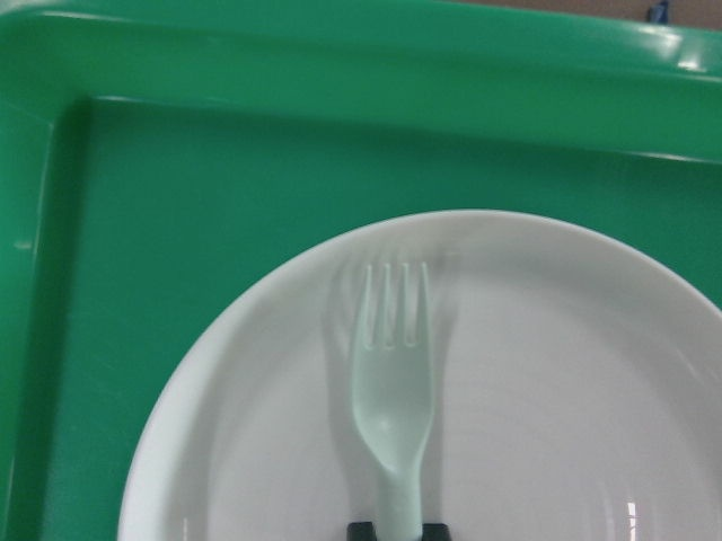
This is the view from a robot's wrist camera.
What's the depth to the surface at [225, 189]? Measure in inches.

6.9 in.

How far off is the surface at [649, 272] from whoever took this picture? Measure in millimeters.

Maybe 157 mm.

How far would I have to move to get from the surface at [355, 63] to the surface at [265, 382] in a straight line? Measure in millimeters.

Around 100 mm.

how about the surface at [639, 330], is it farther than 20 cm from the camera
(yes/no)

No.

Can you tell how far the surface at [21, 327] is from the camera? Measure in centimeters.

17.2 cm.

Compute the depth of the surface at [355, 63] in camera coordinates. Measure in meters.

Depth: 0.148 m.

